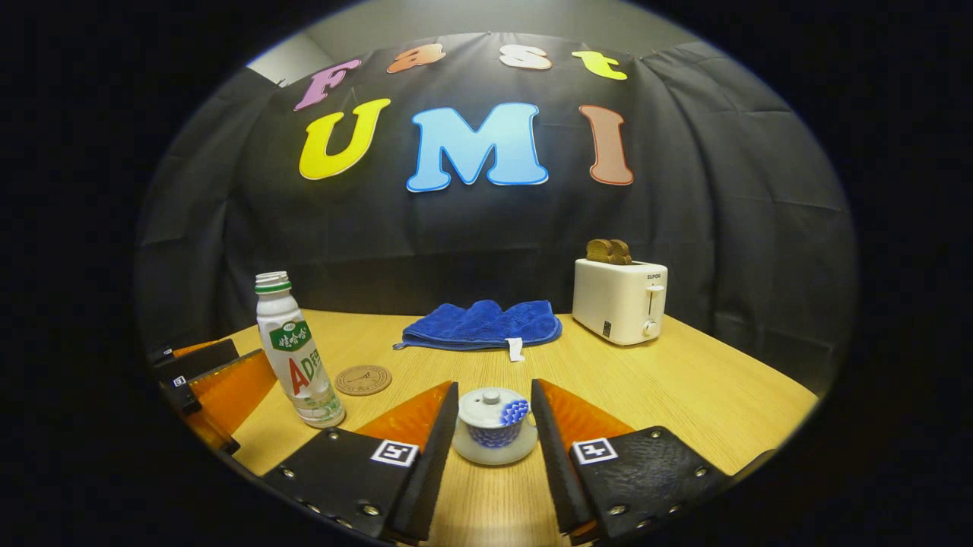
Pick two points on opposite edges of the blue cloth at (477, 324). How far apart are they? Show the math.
Actual size ~ 31.3 cm
Endpoints: (405, 330), (558, 319)
Size in the image = sqrt((558 - 405)**2 + (330 - 319)**2) = 153 px
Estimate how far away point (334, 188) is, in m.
0.575
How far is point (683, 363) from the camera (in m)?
0.273
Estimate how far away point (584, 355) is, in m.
0.375
